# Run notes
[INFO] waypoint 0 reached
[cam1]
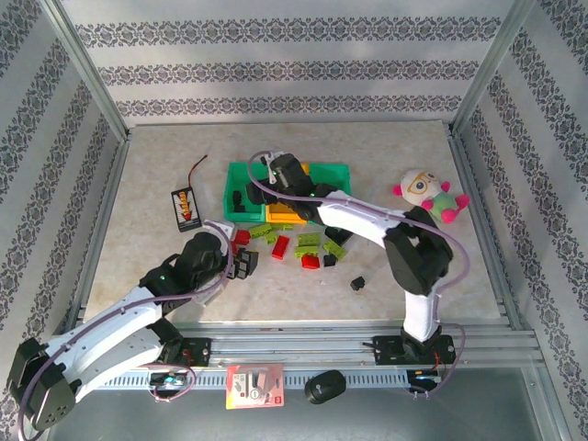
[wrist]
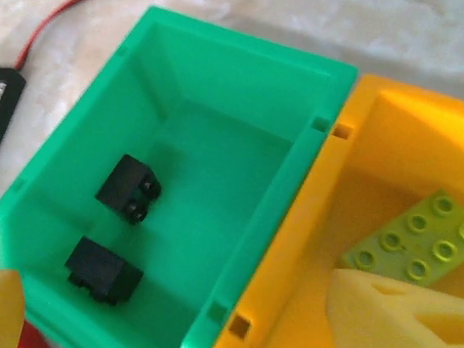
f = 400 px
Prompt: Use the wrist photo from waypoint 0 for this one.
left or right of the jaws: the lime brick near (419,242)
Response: right

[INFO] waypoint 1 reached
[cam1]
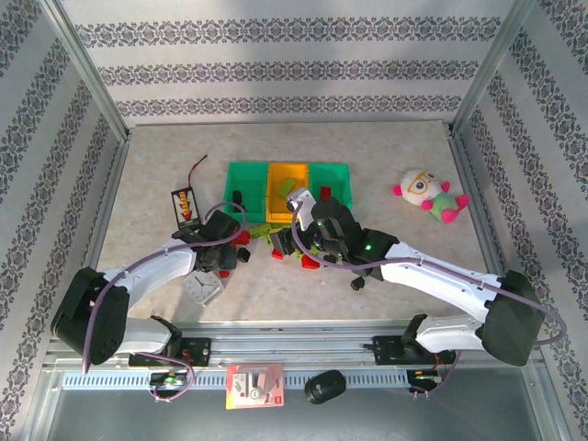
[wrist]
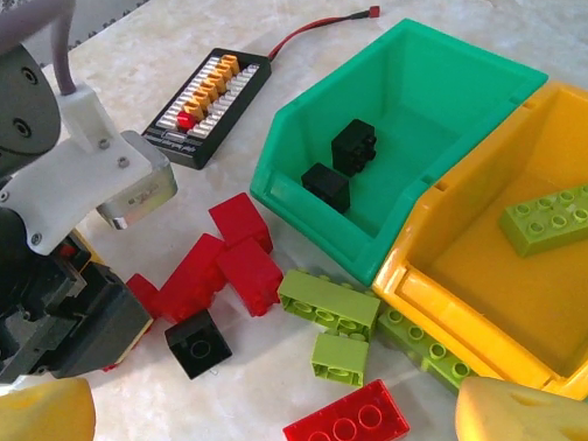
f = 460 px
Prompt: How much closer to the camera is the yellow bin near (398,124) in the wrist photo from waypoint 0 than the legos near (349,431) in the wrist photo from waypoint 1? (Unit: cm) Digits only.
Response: 7.5

